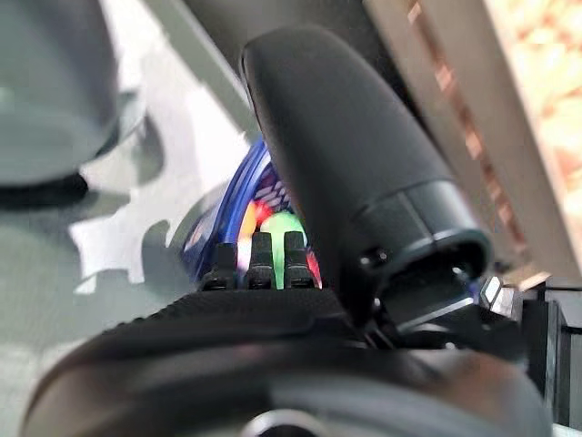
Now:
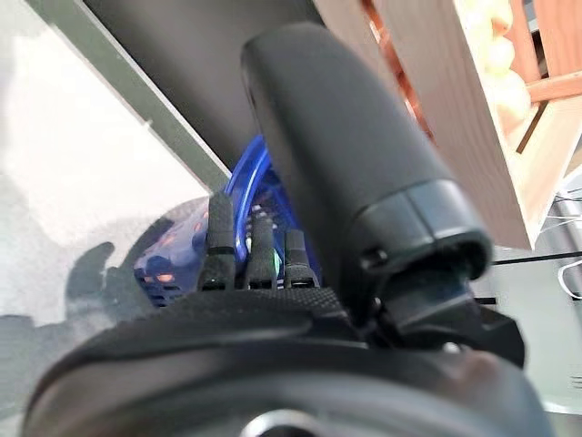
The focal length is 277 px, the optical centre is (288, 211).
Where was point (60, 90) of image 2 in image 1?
[189, 114]
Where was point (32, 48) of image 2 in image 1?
[172, 83]
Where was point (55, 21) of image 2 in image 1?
[187, 59]
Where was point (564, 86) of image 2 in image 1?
out of view
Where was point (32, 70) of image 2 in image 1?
[171, 100]
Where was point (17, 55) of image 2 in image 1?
[162, 89]
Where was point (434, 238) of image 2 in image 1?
on the gripper
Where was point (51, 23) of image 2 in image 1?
[184, 60]
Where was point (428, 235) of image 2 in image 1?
on the gripper
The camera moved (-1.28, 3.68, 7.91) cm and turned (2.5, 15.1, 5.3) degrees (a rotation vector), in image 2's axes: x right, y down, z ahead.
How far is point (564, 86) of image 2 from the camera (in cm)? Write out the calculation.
Match in image 1: out of view, so can't triangulate
Estimated depth ≈ 45.1 cm
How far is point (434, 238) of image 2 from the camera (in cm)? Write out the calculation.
Match in image 1: it moves with the camera, so can't triangulate
Estimated depth ≈ 5.1 cm
